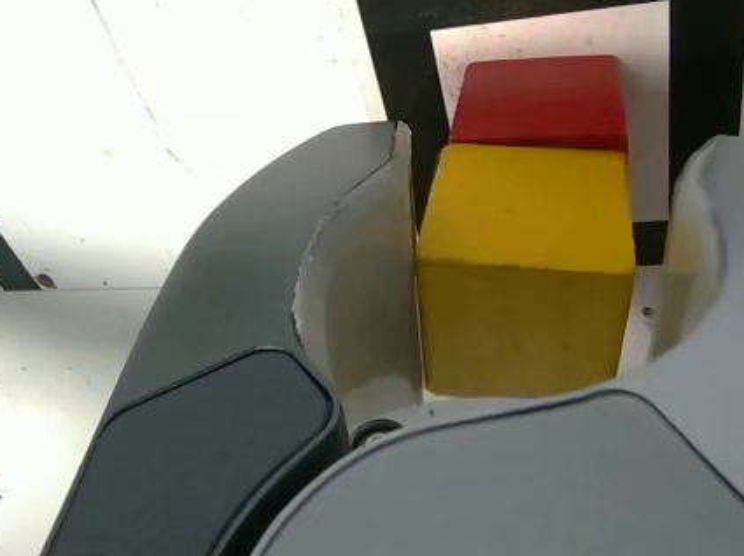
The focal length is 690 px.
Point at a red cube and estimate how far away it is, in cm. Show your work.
Location: (554, 104)
Opposite edges: (459, 95), (623, 105)
Span in pixels = √((623 - 459)² + (105 - 95)²) = 164 px
True span ≈ 4.0 cm
Distance = focal length · true span / span in pixels = 690 · 4.0 / 164 = 16.8 cm
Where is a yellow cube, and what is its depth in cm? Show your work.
Location: (526, 236)
Opposite edges: (417, 269), (632, 274)
Span in pixels = √((632 - 417)² + (274 - 269)²) = 215 px
True span ≈ 3.8 cm
Distance = focal length · true span / span in pixels = 690 · 3.8 / 215 = 12.2 cm
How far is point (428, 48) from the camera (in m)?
0.189
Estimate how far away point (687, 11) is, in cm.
17.0
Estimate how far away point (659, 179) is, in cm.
20.1
